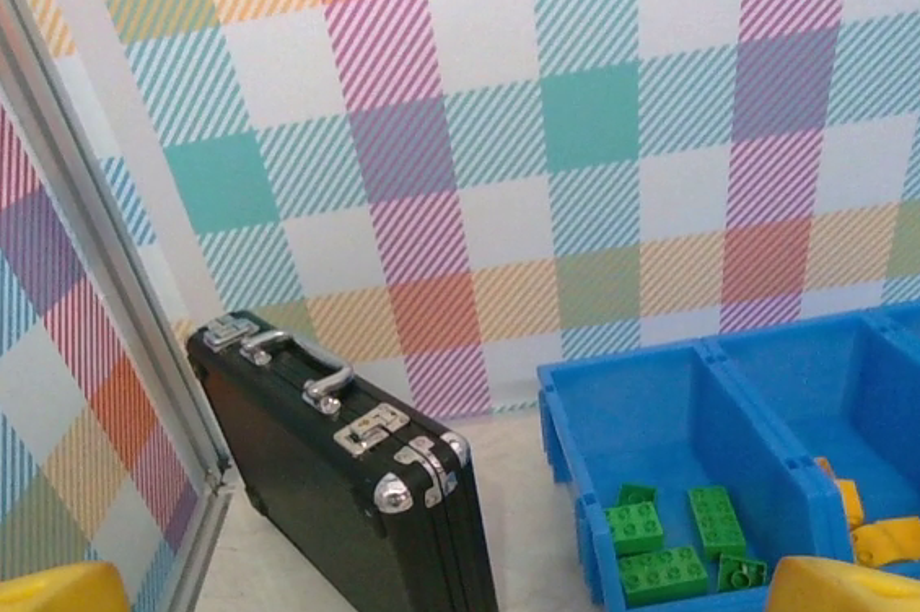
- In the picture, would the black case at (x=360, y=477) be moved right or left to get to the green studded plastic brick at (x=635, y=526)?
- right
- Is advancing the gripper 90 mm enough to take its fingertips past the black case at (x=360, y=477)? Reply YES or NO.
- NO
